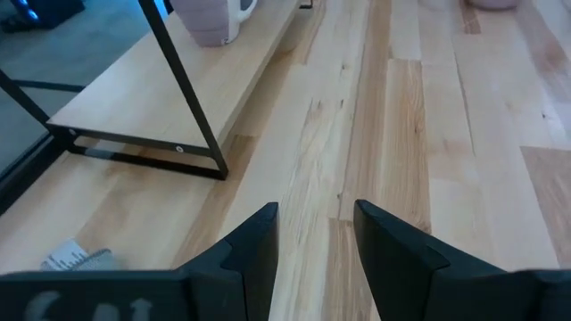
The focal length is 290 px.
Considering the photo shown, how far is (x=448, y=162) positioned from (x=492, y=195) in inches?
1.84

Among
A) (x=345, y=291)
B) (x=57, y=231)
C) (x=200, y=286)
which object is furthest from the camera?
(x=57, y=231)

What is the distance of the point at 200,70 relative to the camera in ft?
1.110

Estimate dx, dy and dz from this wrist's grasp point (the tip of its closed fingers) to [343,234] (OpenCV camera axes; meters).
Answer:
(0.036, 0.040, 0.132)

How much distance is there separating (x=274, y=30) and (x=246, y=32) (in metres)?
0.038

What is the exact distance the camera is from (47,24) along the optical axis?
2525 mm

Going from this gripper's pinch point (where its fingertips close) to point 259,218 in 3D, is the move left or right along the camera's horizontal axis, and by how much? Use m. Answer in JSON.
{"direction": "left", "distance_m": 0.019}

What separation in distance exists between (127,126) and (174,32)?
0.192m

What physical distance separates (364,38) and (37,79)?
8.554 feet

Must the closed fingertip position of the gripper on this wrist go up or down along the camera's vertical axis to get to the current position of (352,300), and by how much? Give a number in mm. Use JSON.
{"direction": "down", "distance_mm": 80}

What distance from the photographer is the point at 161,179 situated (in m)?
0.297

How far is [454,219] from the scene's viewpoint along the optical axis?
0.790 feet

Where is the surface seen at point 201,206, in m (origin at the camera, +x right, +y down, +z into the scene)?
(-0.082, 0.040, 0.271)

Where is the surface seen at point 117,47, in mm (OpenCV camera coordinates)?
(-1374, -932, 2300)

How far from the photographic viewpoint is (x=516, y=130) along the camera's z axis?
0.975ft

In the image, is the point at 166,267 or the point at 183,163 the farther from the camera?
the point at 183,163

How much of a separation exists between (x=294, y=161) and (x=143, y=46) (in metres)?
0.271

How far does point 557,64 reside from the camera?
1.181 ft

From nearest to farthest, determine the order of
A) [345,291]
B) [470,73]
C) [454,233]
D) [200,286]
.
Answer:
[200,286]
[345,291]
[454,233]
[470,73]

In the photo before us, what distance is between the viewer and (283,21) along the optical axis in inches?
15.82

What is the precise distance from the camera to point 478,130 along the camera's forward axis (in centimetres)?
30.2

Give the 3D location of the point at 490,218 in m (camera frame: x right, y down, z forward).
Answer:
(0.168, 0.046, 0.238)

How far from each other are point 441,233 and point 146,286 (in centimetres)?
24.8

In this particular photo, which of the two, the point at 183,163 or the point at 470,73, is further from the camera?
the point at 470,73

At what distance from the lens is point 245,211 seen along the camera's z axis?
26.4cm

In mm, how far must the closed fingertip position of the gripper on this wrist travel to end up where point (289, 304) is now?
131

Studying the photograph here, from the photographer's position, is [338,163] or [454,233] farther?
[338,163]
